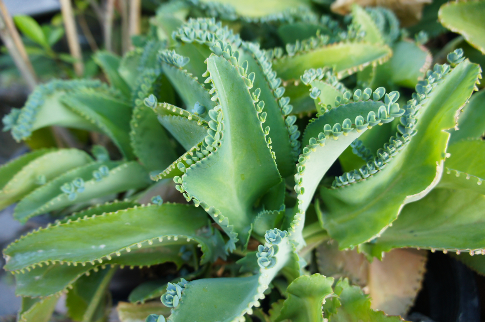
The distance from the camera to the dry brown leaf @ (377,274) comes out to 12.0 inches.
